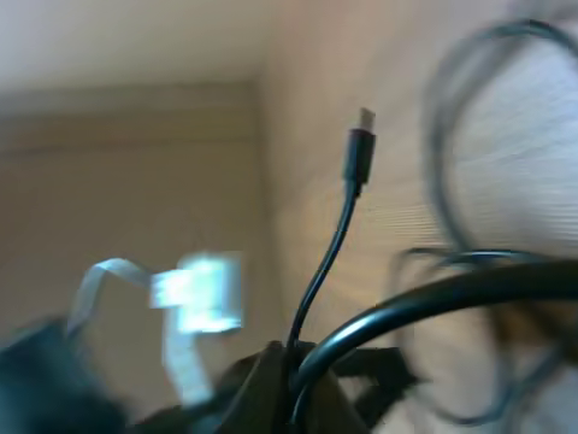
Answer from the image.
Query: Please compare the spot at [495, 357] and the spot at [128, 17] and say which is nearer to the camera.
Result: the spot at [495, 357]
Query: Between the spot at [370, 88] and the spot at [495, 357], how far is it? Measure in inches.
Result: 7.6 inches
Query: Estimate the distance from the camera to the spot at [152, 297]. Measure in inches.
Result: 29.1 inches
